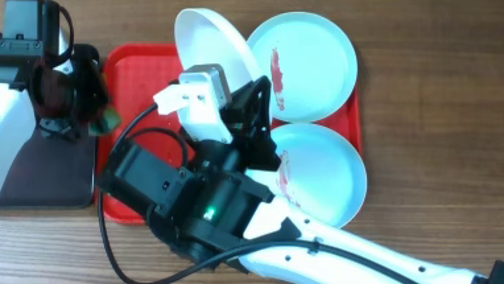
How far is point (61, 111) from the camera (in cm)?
71.2
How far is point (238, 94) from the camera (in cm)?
64.6
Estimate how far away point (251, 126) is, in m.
0.586
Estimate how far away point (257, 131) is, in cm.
59.0
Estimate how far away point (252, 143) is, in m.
0.592
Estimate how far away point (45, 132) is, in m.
0.767
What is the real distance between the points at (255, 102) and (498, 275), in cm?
32.9
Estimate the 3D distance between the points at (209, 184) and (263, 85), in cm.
18.2
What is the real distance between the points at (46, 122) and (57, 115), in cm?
5.9
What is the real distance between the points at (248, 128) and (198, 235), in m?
0.134
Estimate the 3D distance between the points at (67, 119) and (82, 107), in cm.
2.5
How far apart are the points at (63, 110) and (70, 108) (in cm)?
1.3
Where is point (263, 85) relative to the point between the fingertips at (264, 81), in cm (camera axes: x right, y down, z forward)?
-0.2, 0.6, -1.1
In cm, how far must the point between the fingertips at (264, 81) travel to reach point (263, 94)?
1.8
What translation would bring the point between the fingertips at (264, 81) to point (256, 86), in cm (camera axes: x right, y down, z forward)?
-1.0, 0.9, -2.2
